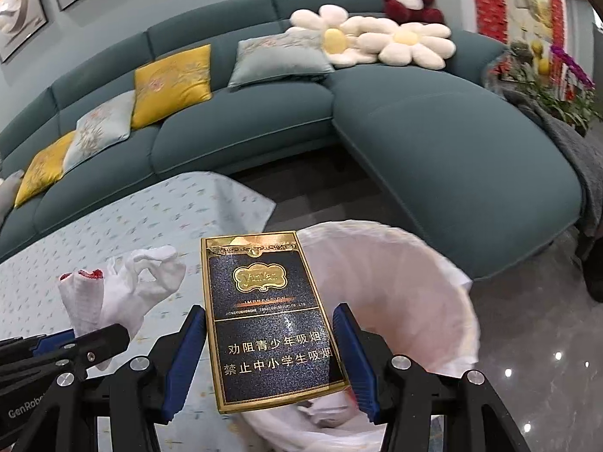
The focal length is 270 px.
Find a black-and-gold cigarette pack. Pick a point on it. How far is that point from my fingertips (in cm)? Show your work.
Where the fingertips would meet: pixel (272, 318), depth ≈ 12.9 cm
Black-and-gold cigarette pack: pixel (272, 345), depth ≈ 10.7 cm
Forward = object depth - fingertip depth = 10.7 - 12.9 = -2.2 cm
Right of the fingertips ≈ 0.0 cm
Down from the fingertips ≈ 0.6 cm
Distance = sqrt(forward^2 + right^2 + down^2) = sqrt((-2.2)^2 + 0.0^2 + 0.6^2) = 2.3 cm
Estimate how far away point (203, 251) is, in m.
0.136
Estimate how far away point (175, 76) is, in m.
0.986
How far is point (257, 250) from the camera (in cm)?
13.9
